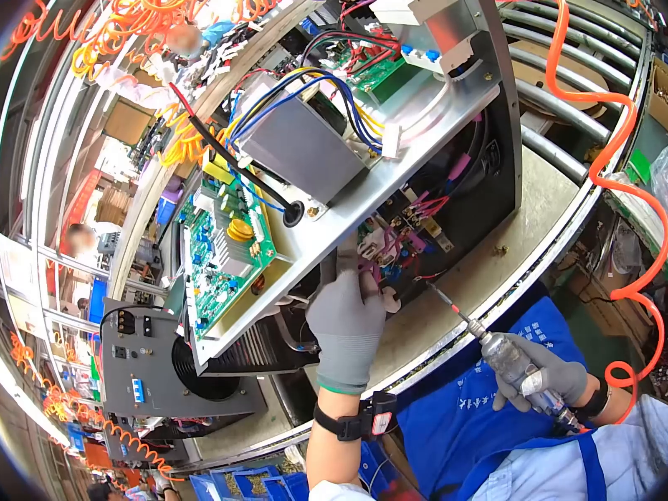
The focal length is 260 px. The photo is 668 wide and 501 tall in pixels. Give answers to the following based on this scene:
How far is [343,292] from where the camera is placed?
24.2 centimetres

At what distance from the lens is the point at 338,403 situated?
24.8cm

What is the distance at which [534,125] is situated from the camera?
55.5 cm

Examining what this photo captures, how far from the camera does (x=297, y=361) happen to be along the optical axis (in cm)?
45.4

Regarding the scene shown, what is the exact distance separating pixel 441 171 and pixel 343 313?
208 mm

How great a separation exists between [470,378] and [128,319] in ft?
2.580

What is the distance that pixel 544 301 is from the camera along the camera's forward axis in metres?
0.389

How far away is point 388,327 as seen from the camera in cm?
46.6

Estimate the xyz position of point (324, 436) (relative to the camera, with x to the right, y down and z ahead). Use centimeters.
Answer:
(-1.4, 22.2, 24.6)

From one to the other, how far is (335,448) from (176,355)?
0.454 m

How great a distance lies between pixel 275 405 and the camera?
22.69 inches

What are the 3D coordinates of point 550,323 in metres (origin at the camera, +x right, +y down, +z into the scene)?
(0.419, 0.149, 0.354)

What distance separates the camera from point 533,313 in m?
0.393

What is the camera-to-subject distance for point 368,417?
0.268 metres

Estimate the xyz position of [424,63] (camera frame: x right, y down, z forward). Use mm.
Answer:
(76, -160, 167)

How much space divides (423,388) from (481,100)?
0.556m
